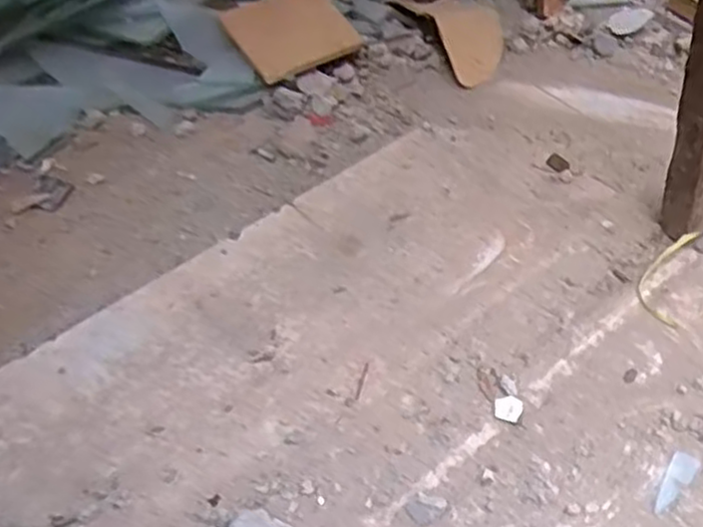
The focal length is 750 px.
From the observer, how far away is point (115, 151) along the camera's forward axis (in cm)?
102.7

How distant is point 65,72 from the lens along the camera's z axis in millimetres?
1062

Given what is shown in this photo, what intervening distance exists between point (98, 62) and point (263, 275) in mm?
381

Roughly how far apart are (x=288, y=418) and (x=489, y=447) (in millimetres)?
193

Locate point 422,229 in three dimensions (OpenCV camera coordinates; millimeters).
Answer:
(86, -38, 879)

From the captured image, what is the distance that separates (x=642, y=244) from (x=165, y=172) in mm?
585

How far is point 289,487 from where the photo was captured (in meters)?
0.676

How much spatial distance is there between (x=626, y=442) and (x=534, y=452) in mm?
92

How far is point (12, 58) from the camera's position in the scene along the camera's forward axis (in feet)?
3.595

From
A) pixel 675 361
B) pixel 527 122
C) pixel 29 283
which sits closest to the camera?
pixel 675 361

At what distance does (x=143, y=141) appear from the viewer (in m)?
1.028

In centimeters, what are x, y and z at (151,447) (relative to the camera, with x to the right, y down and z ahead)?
(-17.7, 17.1, 72.5)

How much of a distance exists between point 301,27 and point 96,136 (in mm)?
298

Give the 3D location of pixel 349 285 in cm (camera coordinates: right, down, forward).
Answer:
(0.3, 2.5, 83.3)

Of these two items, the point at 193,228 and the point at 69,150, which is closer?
the point at 193,228

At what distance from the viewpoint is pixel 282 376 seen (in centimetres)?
76.2

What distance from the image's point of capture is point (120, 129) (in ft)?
3.449

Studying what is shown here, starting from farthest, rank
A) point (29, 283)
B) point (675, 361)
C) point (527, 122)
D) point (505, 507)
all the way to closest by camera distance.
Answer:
point (527, 122) → point (29, 283) → point (675, 361) → point (505, 507)

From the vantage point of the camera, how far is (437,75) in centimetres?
108.1

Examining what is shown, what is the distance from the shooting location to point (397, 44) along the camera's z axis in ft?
3.676

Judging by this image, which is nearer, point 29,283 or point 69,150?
point 29,283

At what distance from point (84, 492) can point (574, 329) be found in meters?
0.491

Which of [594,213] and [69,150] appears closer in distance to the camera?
[594,213]
